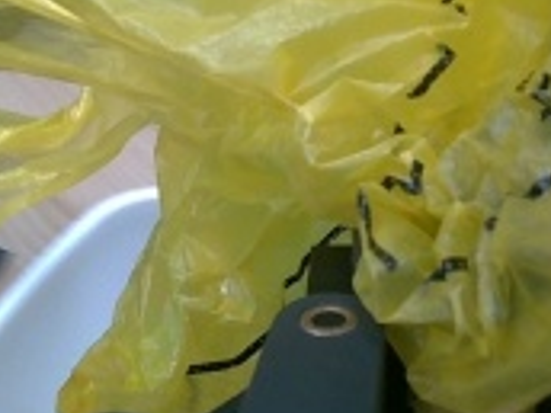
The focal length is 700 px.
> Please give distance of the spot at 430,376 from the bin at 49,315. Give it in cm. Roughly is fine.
41
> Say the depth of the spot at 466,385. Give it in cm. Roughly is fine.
7
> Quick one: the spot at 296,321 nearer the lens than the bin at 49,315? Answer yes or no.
yes
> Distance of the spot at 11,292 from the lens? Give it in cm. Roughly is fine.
46
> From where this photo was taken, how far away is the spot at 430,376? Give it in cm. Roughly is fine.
7
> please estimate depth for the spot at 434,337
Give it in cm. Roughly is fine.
7
